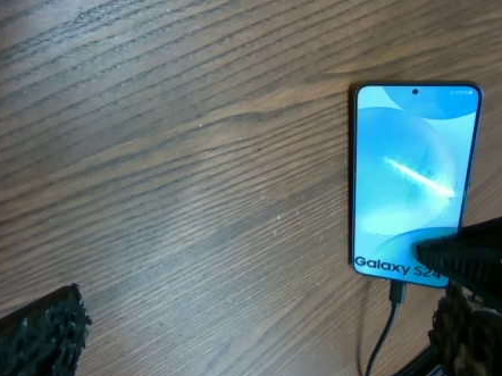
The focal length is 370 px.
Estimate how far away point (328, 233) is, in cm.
28.4
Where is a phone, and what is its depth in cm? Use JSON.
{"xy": [415, 118], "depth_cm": 23.7}
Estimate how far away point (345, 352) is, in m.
0.350
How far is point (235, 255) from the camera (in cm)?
24.2
